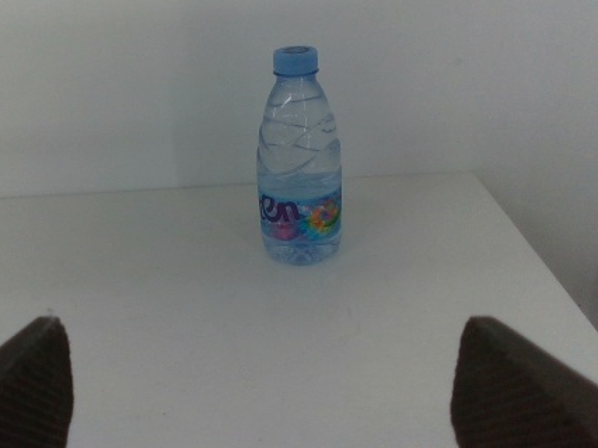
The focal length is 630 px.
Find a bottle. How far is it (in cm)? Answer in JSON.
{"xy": [300, 147], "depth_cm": 46.3}
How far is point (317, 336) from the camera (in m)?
0.430
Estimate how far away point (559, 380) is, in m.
0.090
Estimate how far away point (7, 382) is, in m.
0.091
